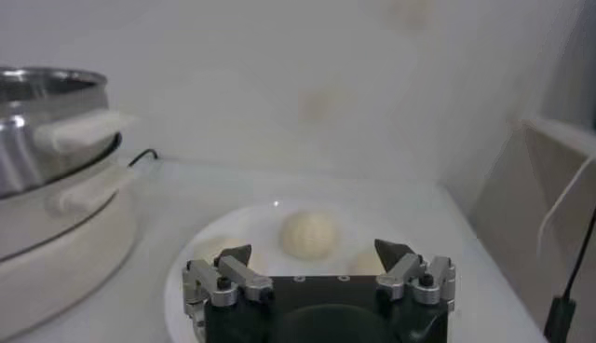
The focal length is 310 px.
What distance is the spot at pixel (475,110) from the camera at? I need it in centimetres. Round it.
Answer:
~57 centimetres.
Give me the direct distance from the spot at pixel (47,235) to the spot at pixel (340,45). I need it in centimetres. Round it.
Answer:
~49 centimetres.
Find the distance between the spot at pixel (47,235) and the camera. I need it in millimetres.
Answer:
~292 millimetres.
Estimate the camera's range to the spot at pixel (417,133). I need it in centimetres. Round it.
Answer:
~59 centimetres.
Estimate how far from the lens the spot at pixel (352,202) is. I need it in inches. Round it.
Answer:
~24 inches.
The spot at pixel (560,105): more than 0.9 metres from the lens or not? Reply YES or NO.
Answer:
NO.
